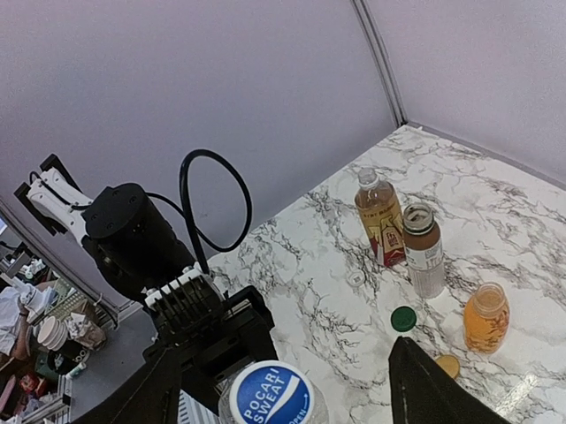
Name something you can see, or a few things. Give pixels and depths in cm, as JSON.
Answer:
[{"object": "orange juice bottle", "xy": [486, 318], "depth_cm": 26.9}, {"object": "amber tea bottle", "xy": [378, 216], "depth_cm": 43.5}, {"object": "marble table", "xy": [495, 203], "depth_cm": 47.2}, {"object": "white label", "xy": [425, 252], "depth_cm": 35.2}]

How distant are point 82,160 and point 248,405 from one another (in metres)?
0.677

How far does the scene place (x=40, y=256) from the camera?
0.612 metres

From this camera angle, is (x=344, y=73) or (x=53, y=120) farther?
(x=344, y=73)

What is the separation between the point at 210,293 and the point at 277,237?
564 mm

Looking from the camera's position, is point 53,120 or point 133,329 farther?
point 133,329

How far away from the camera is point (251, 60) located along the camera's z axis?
641mm

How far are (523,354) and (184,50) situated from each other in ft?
2.647

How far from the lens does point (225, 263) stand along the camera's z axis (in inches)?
28.44

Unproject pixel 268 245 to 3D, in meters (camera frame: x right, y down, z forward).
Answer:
(-0.016, 0.081, 0.699)

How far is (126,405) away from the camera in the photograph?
0.062 m

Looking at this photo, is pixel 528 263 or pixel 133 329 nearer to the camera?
pixel 528 263

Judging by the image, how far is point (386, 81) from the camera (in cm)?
78.0

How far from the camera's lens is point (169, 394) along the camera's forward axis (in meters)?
0.085

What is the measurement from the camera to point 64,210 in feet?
1.061

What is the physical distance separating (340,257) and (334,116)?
0.401 meters

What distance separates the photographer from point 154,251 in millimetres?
222

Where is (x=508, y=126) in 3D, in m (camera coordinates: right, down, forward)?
(0.485, -0.173, 0.489)
